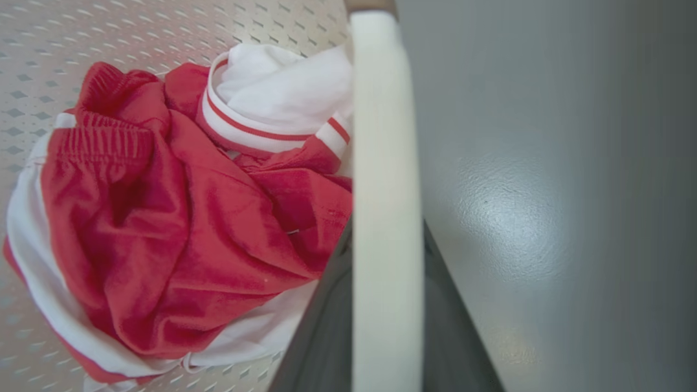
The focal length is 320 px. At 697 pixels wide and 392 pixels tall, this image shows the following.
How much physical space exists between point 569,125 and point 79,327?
10.11 inches

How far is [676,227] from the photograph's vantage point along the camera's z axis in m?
0.15

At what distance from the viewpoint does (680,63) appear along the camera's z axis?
0.14 meters

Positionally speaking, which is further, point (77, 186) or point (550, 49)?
point (550, 49)

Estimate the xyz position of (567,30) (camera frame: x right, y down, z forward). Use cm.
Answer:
(12.3, -9.3, 16.2)

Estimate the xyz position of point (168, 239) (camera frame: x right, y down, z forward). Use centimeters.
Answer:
(-8.4, 2.0, 15.7)

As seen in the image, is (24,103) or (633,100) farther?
(24,103)

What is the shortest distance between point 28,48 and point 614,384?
36.1cm

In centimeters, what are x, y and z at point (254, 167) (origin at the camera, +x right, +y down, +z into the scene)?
(-4.8, -1.5, 16.8)

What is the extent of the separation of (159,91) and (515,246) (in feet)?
0.71

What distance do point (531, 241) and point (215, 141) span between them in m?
0.18

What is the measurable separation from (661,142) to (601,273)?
0.247 ft

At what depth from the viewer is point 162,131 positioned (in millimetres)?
165

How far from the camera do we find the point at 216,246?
15.9 cm

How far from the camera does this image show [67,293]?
143mm

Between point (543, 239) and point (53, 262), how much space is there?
0.23 metres

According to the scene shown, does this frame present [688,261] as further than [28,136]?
No

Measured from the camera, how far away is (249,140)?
0.17 metres

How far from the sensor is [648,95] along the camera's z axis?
0.491 ft

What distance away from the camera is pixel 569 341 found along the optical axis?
163mm

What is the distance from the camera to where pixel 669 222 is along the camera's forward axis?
147 mm
